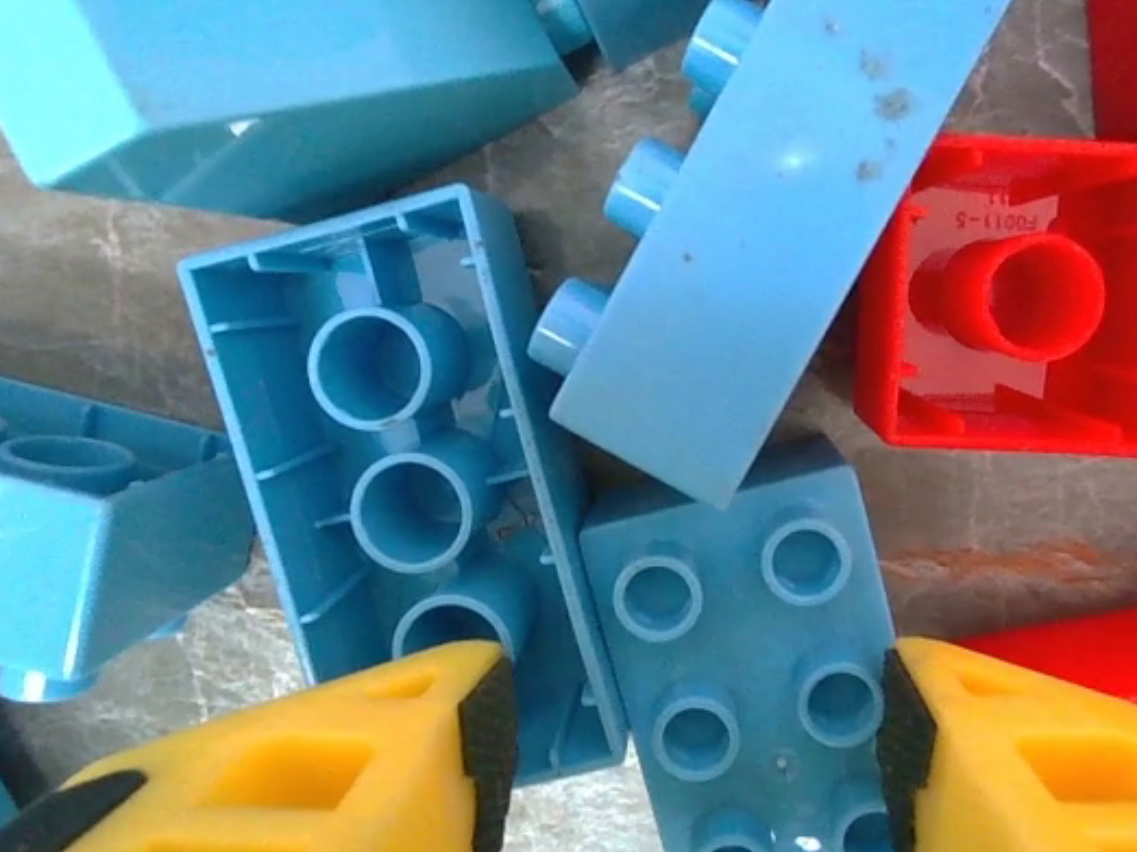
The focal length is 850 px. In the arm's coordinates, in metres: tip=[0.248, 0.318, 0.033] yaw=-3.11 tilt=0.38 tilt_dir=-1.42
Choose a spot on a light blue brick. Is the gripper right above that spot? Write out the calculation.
Light blue brick: pixel (741, 704)
Going straight down, the gripper lands at: (698, 679)
Error right in the picture ≈ 0.004 m
Error up in the picture ≈ -0.003 m
Picture right, in the arm's axes = (cos(yaw), sin(yaw)) = (cos(-3.11), sin(-3.11)) = (-1.000, -0.032)
Picture up, in the arm's axes = (-sin(yaw), cos(yaw)) = (0.032, -1.000)
Move = error right × picture right + error up × picture up = 0.004 × (-1.000, -0.032) + (-0.003) × (0.032, -1.000) = (-0.004, 0.003) m
Goal = tip + move = (0.248, 0.318) + (-0.004, 0.003) = (0.244, 0.321) m
Distance to move = √((-0.004)² + 0.003²) = 0.005 m
Lined up (within 0.02 m)? 0.005 < 0.02, so yes
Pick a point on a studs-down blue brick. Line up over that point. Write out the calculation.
Studs-down blue brick: pixel (393, 500)
Going straight down, the gripper lands at: (698, 679)
Error right in the picture ≈ -0.037 m
Error up in the picture ≈ 0.018 m
Picture right, in the arm's axes = (cos(yaw), sin(yaw)) = (cos(-3.11), sin(-3.11)) = (-1.000, -0.032)
Picture up, in the arm's axes = (-sin(yaw), cos(yaw)) = (0.032, -1.000)
Move = error right × picture right + error up × picture up = -0.037 × (-1.000, -0.032) + 0.018 × (0.032, -1.000) = (0.038, -0.017) m
Goal = tip + move = (0.248, 0.318) + (0.038, -0.017) = (0.286, 0.301) m
Distance to move = √(0.038² + (-0.017)²) = 0.042 m
Lined up to begin with (within 0.02 m)? 0.042 ≥ 0.02, so no
